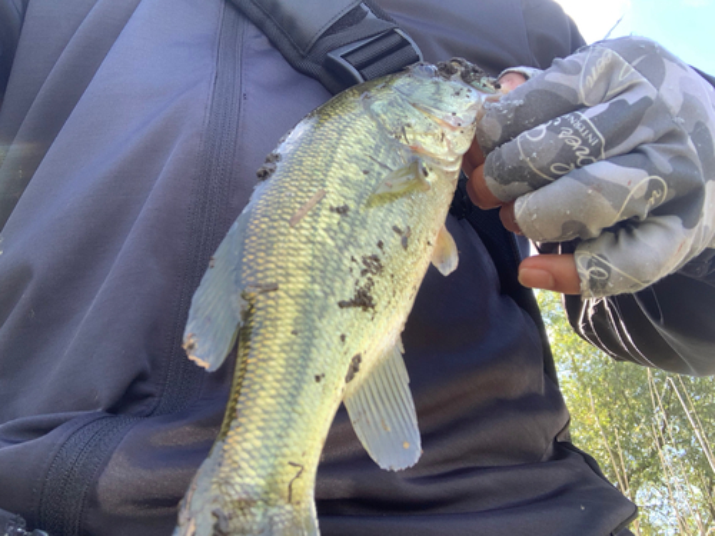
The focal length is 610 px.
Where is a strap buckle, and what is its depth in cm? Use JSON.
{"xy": [372, 57], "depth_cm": 29.0}
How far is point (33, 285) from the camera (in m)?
0.232
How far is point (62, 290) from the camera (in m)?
0.234
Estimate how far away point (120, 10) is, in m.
0.303
